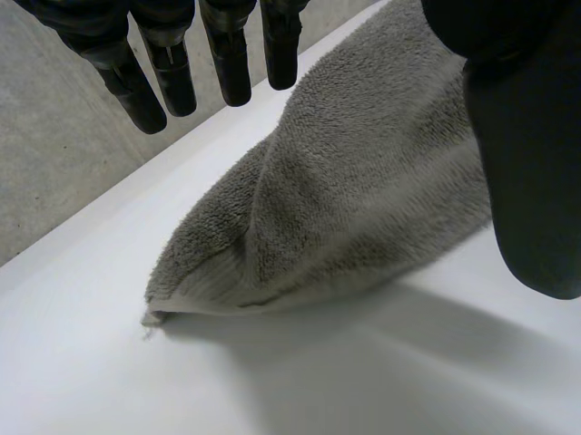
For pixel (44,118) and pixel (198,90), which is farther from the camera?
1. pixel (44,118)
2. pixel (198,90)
2
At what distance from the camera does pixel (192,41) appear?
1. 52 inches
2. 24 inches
2
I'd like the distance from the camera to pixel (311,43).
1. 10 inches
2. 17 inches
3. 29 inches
3
